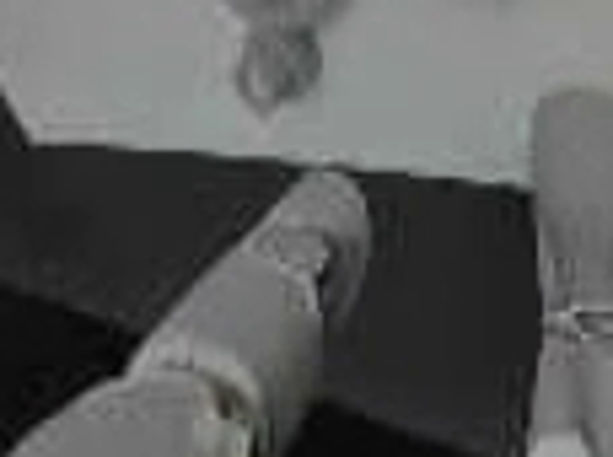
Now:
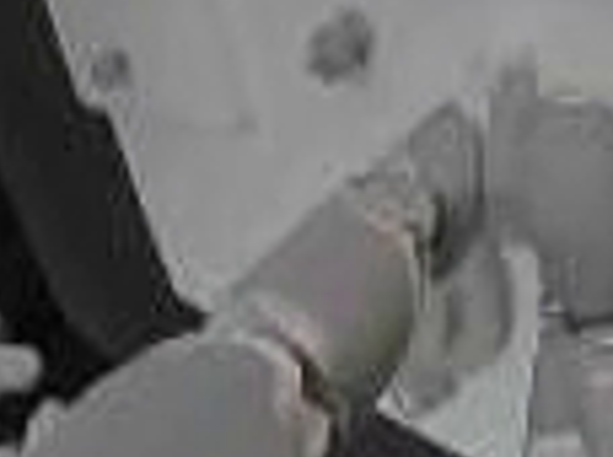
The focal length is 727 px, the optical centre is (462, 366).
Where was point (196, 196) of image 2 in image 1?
out of view
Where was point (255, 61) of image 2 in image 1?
out of view
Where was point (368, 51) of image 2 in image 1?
out of view
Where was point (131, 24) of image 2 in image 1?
out of view
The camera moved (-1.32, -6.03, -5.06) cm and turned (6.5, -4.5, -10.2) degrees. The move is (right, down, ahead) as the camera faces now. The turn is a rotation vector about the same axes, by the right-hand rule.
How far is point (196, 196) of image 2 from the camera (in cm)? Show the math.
Same point in image 1: out of view, so can't triangulate
Depth ≈ 33.2 cm
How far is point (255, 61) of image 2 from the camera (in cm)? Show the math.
Same point in image 1: out of view, so can't triangulate
Depth ≈ 24.7 cm
